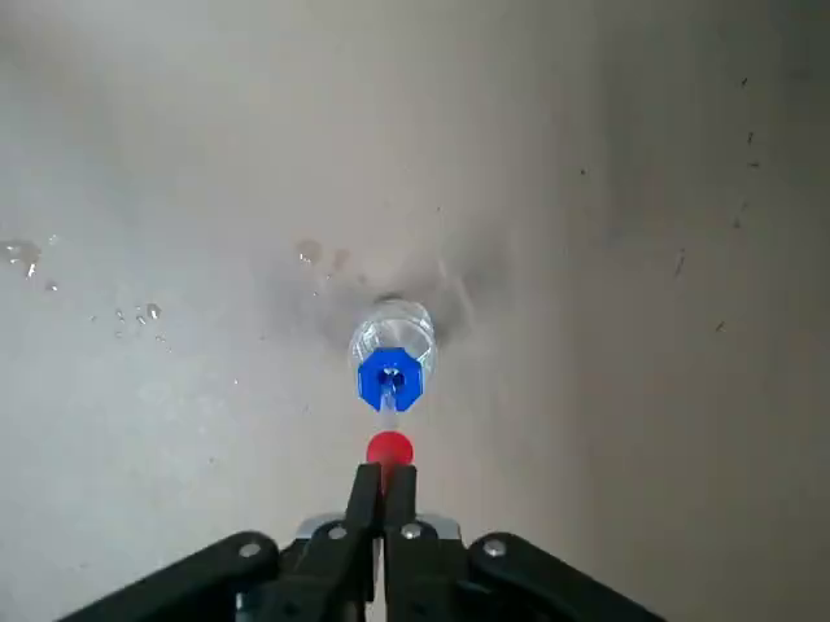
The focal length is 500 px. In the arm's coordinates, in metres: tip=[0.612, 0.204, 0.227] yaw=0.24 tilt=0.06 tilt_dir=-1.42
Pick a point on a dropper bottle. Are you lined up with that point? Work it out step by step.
Dropper bottle: at (388, 358)
Where the gripper would land: (402, 376)
Gap right in the picture ≈ -0.008 m
Gap up in the picture ≈ 0.010 m
Picture right, in the arm's axes = (cos(yaw), sin(yaw)) = (cos(0.24), sin(0.24)) = (0.971, 0.238)
Picture up, in the arm's axes = (-sin(yaw), cos(yaw)) = (-0.238, 0.971)
Move = gap right · picture right + gap up · picture up = -0.008 · (0.971, 0.238) + 0.010 · (-0.238, 0.971) = (-0.010, 0.008) m
Goal = tip + move = (0.612, 0.204) + (-0.010, 0.008) = (0.602, 0.212) m
Distance to move = √((-0.010)² + 0.008²) = 0.013 m
Lined up (within 0.02 m)? 0.013 < 0.02, so yes
